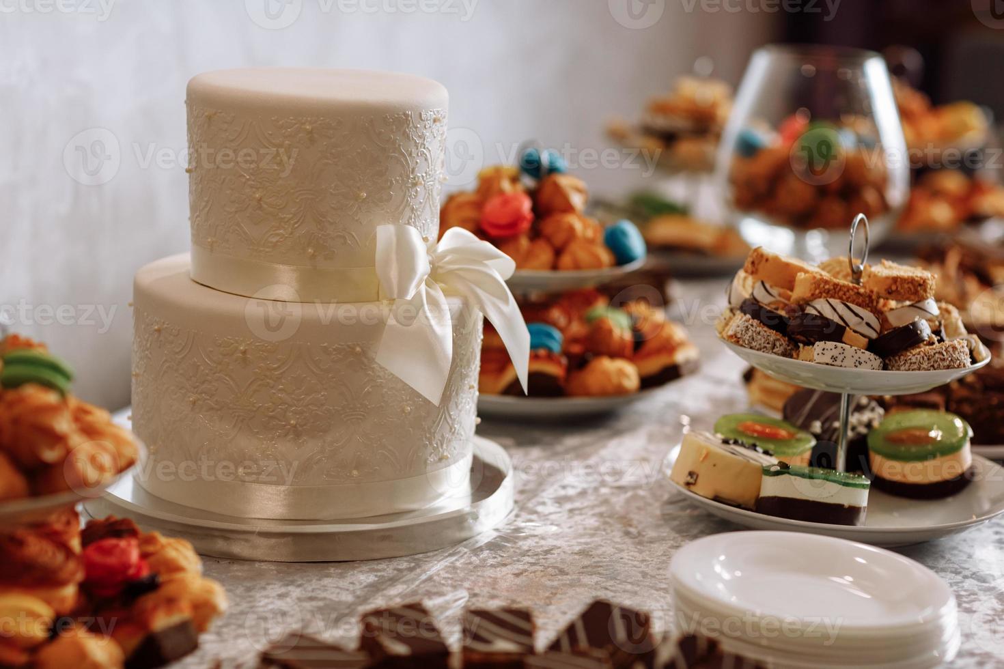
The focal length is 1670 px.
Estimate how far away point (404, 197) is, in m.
1.071
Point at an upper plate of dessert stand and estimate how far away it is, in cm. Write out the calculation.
Location: (850, 375)
Edges: (722, 341), (989, 361)
Span in pixels = √((989 − 722)² + (361 − 341)²) = 268 px
Physical span ≈ 17.8 cm
Distance from the camera = focal length × physical span / span in pixels = 1670 × 17.8 / 268 = 110.9 cm
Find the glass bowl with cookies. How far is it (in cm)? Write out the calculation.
Location: (812, 149)
Edges: (790, 254), (834, 47)
Span in pixels = √((834 − 790)² + (254 − 47)²) = 212 px
Physical span ≈ 22.3 cm
Distance from the camera = focal length × physical span / span in pixels = 1670 × 22.3 / 212 = 175.7 cm
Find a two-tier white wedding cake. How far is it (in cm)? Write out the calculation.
Location: (313, 305)
Edges: (297, 517), (333, 72)
Span in pixels = √((333 − 297)² + (517 − 72)²) = 446 px
Physical span ≈ 28.4 cm
Distance from the camera = focal length × physical span / span in pixels = 1670 × 28.4 / 446 = 106.3 cm
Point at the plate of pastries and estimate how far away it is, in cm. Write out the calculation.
Location: (846, 325)
Edges: (728, 305), (989, 353)
Span in pixels = √((989 − 728)² + (353 − 305)²) = 265 px
Physical span ≈ 17.8 cm
Distance from the camera = focal length × physical span / span in pixels = 1670 × 17.8 / 265 = 112.2 cm
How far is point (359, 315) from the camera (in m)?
1.052
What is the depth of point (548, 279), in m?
1.396
